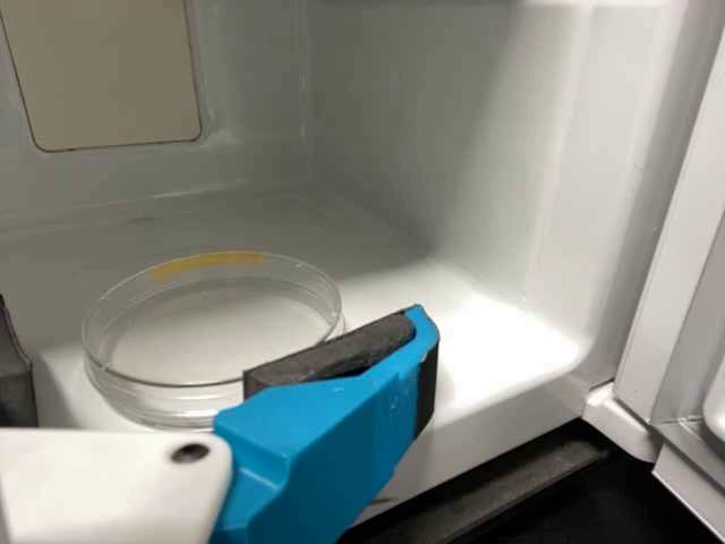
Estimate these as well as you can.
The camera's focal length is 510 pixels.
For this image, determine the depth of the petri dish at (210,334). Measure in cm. roughly 21.5 centimetres
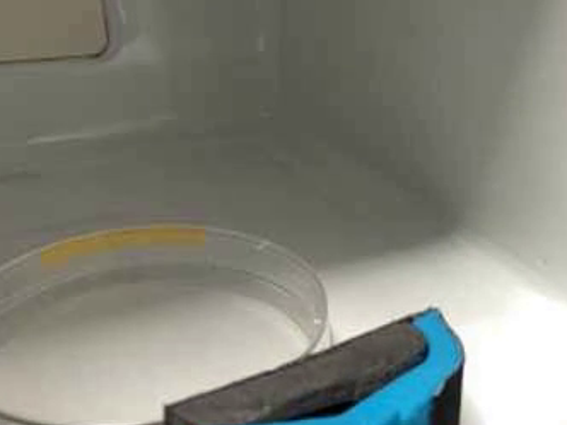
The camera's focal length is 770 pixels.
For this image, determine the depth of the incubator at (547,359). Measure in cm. roughly 21.5 centimetres
